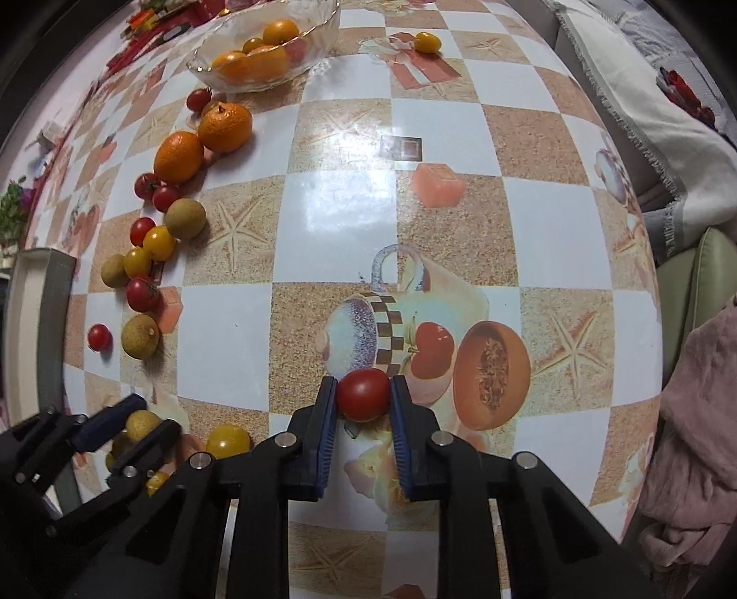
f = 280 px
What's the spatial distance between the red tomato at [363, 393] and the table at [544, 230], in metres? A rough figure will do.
0.13 m.

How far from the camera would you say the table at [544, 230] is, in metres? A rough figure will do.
0.13 m.

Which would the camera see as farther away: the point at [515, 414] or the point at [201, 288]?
The point at [201, 288].

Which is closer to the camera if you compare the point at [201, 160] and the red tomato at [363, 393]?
The red tomato at [363, 393].

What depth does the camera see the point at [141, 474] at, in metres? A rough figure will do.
0.09 m.

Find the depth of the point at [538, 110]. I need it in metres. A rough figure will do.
0.13 m.

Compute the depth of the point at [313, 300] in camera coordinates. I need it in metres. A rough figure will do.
0.14 m.

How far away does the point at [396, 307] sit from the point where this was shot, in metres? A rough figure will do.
0.13 m.

